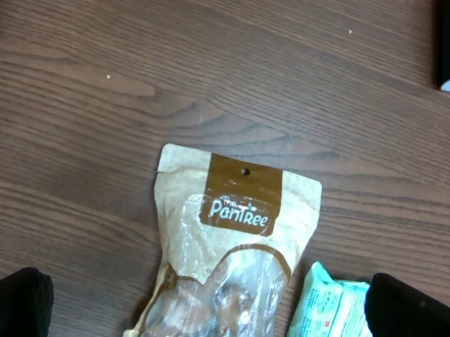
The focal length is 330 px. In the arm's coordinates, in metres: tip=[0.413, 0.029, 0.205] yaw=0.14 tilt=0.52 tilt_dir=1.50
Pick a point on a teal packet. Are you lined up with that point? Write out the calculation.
Teal packet: at (330, 329)
Going straight down, the gripper lands at: (177, 222)
Gap right in the image ≈ 0.136 m
Gap up in the image ≈ -0.094 m
Image right, in the arm's axes = (cos(yaw), sin(yaw)) = (cos(0.14), sin(0.14)) = (0.990, 0.140)
Image up, in the arm's axes = (-sin(yaw), cos(yaw)) = (-0.140, 0.990)
Move = gap right × image right + gap up × image up = 0.136 × (0.990, 0.140) + (-0.094) × (-0.140, 0.990) = (0.148, -0.074) m
Target = tip + move = (0.413, 0.029) + (0.148, -0.074) = (0.561, -0.045) m
Distance to move = √(0.148² + (-0.074)²) = 0.165 m
Lined up (within 0.02 m)? 0.165 ≥ 0.02, so no
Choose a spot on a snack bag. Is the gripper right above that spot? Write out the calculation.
Snack bag: at (239, 207)
Going straight down, the gripper lands at: (177, 222)
Gap right in the image ≈ 0.053 m
Gap up in the image ≈ 0.013 m
Image right, in the arm's axes = (cos(yaw), sin(yaw)) = (cos(0.14), sin(0.14)) = (0.990, 0.140)
Image up, in the arm's axes = (-sin(yaw), cos(yaw)) = (-0.140, 0.990)
Move = gap right × image right + gap up × image up = 0.053 × (0.990, 0.140) + 0.013 × (-0.140, 0.990) = (0.051, 0.020) m
Target = tip + move = (0.413, 0.029) + (0.051, 0.020) = (0.464, 0.049) m
Distance to move = √(0.051² + 0.020²) = 0.055 m
Lined up (within 0.02 m)? 0.055 ≥ 0.02, so no
